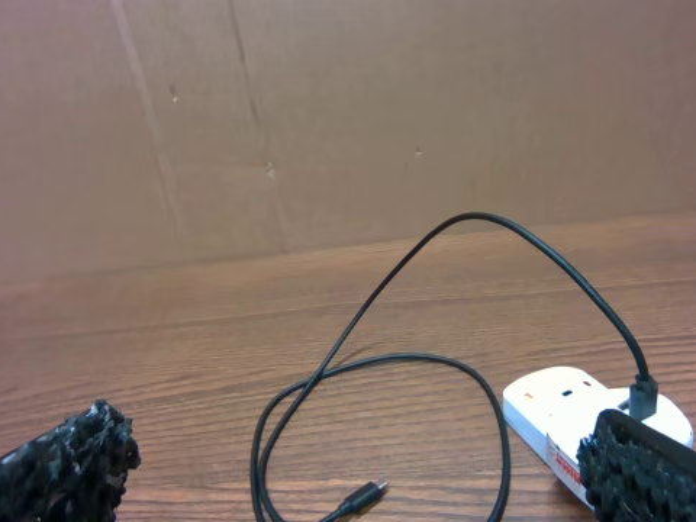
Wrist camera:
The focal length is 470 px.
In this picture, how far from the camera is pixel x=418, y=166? About 23.4 in.
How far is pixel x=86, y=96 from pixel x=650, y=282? About 27.1 in.
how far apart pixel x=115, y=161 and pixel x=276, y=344 About 14.5 in.
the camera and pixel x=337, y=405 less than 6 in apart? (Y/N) N.
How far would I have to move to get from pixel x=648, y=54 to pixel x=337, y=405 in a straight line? About 20.1 in.
